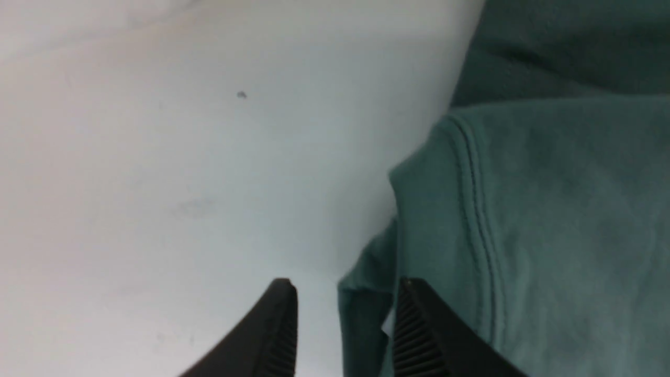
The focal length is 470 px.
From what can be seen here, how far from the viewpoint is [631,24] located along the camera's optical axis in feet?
0.500

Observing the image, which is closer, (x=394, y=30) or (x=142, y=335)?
(x=394, y=30)

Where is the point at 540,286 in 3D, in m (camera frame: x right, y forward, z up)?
(0.072, 0.167, -0.032)

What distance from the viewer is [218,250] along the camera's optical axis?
18.9cm

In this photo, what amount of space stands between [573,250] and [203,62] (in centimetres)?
14.8

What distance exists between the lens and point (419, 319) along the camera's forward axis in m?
0.093

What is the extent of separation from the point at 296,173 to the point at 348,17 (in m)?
0.059

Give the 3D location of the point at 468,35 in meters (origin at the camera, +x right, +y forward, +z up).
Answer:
(0.045, 0.163, 0.054)

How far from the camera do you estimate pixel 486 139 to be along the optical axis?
160mm

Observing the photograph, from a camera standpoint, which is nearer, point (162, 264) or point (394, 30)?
point (394, 30)

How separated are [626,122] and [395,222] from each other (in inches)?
3.23

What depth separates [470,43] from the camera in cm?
16.3

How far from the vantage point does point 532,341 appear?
0.171 meters

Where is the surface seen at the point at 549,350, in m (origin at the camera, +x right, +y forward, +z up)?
(0.076, 0.171, -0.056)

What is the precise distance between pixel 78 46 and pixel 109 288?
0.320 feet

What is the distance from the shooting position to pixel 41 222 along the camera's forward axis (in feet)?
0.648

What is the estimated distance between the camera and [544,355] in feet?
0.565

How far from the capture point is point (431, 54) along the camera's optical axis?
165 millimetres

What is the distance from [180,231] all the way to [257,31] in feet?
0.272

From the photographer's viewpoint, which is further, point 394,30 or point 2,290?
point 2,290
